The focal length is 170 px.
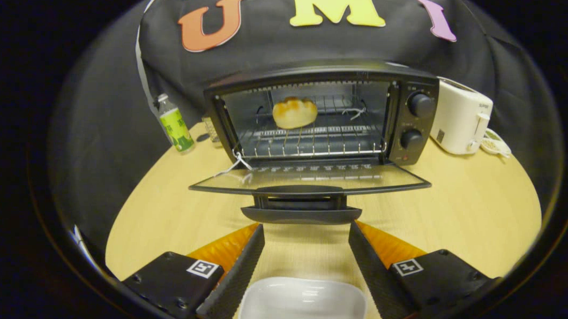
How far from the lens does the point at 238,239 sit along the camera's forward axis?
4.55 inches

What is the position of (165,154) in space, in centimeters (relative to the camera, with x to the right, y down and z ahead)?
(-41.7, -1.8, 49.1)

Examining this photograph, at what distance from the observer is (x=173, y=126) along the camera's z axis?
0.393 metres

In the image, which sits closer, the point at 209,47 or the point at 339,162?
the point at 339,162

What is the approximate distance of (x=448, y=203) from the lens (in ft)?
0.548

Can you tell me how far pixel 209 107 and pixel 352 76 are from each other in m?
0.213

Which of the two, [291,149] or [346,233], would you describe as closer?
[346,233]

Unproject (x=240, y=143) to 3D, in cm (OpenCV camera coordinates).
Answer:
(-8.1, -3.4, 31.2)

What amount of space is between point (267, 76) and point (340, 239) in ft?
0.833

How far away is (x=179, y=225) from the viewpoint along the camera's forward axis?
0.244 m

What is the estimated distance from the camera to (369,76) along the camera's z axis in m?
0.167

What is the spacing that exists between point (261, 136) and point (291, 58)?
0.363 m

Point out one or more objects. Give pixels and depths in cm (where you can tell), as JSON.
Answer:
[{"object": "white toaster", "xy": [460, 118]}, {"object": "empty white dish", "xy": [302, 310]}, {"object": "door handle", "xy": [301, 214]}, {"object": "green label", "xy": [175, 123], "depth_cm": 39.3}, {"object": "wooden table", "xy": [468, 203]}, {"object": "wire rack", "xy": [312, 142]}]

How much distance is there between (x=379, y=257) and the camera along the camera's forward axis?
7.6cm

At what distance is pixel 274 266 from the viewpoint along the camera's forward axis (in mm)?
171

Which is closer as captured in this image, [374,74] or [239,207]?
[374,74]

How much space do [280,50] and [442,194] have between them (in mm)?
631

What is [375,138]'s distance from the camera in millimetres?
261
